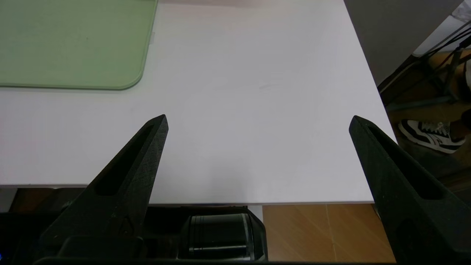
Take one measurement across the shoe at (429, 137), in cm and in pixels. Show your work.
True span ≈ 12.7 cm
Edges: (427, 147), (434, 123)
Span in pixels = √((434 − 427)² + (147 − 123)²) = 25 px
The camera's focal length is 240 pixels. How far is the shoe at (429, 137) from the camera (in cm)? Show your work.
Distance = focal length × true span / span in pixels = 240 × 12.7 / 25 = 121.9 cm
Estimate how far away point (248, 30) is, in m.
0.459
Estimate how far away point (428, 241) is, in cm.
6.6
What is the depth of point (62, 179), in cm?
29.9
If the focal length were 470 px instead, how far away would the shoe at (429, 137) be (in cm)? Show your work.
Distance = focal length × true span / span in pixels = 470 × 12.7 / 25 = 238.8 cm
